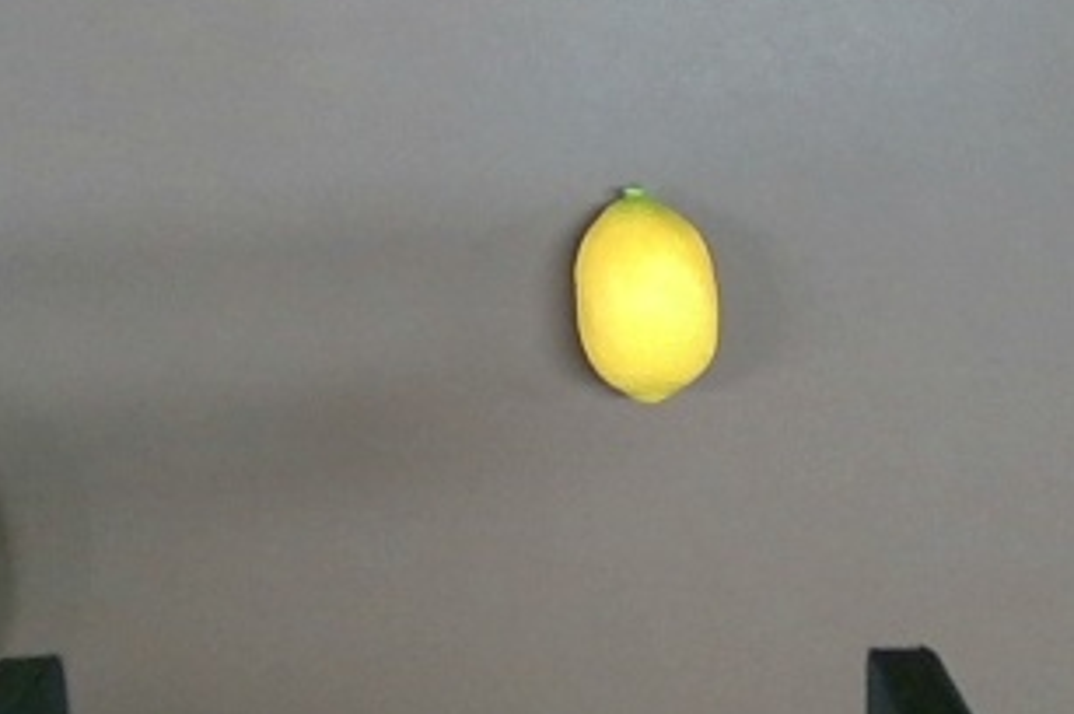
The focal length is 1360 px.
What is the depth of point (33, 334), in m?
0.617
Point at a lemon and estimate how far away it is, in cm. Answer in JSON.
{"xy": [641, 257], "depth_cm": 57.2}
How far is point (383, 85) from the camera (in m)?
0.610
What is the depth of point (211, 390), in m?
0.621
